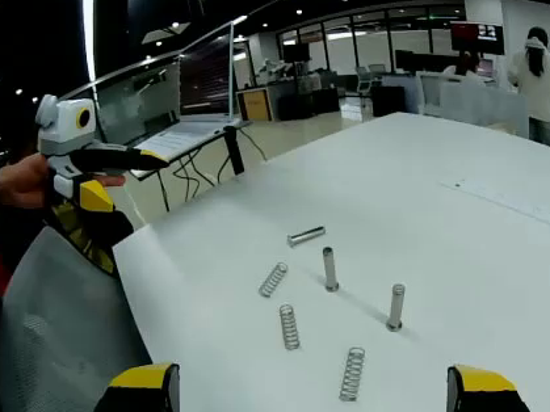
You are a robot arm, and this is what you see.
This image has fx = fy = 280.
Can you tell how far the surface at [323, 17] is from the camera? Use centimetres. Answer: 490.3
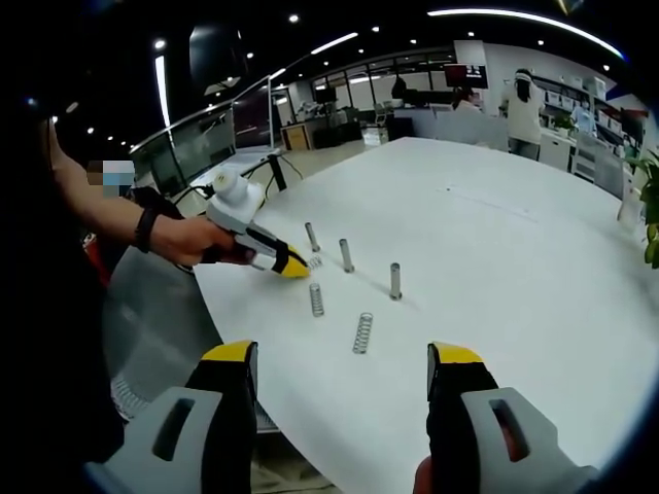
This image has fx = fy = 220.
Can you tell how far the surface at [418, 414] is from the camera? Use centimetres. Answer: 16.2
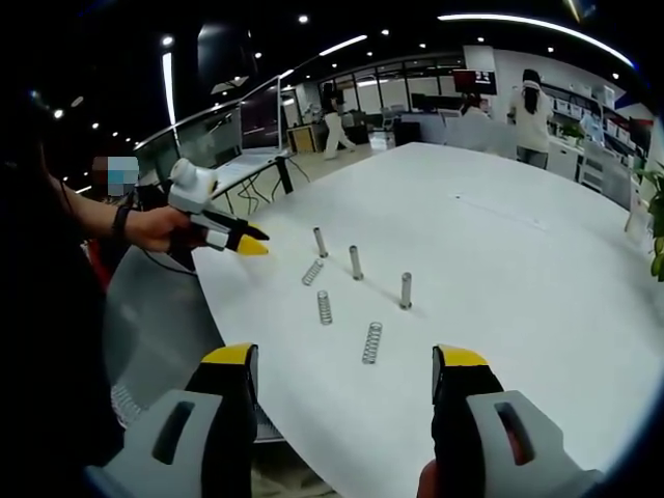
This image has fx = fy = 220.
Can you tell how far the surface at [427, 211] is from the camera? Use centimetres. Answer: 46.7
